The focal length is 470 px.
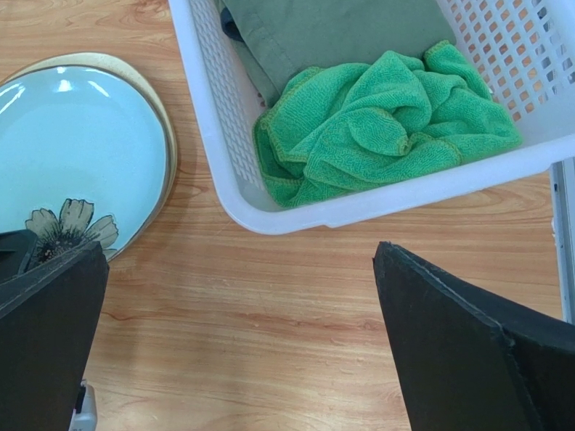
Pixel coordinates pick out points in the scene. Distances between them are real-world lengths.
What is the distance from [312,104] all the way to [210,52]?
8.7 cm

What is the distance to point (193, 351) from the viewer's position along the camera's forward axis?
0.378 metres

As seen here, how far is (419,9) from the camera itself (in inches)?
15.62

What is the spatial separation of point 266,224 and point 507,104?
0.230 m

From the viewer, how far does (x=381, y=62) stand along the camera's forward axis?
35.0 centimetres

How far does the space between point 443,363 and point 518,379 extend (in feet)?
0.092

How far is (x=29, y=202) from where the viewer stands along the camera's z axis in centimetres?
38.2

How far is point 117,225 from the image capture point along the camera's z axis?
1.221 ft

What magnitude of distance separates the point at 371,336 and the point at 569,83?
22.8 centimetres

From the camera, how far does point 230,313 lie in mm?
384

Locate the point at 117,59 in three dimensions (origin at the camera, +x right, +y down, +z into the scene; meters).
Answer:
(-0.155, -0.142, 0.409)

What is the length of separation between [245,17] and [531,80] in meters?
0.228

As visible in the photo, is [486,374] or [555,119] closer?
[486,374]

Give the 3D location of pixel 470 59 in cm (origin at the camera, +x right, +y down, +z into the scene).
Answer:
(15.6, -13.5, 41.4)

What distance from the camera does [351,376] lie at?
1.226 ft

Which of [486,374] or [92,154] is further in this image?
[92,154]

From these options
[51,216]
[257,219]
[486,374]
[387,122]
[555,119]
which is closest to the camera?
[486,374]

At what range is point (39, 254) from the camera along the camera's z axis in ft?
1.195

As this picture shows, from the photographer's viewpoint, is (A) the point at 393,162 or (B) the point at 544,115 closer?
(A) the point at 393,162

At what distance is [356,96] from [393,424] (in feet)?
0.812

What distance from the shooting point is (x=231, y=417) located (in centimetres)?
36.7

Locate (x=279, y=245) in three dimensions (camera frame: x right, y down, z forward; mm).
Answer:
(-7, 25, 396)

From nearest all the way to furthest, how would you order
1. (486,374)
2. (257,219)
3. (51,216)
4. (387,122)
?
(486,374) → (257,219) → (387,122) → (51,216)
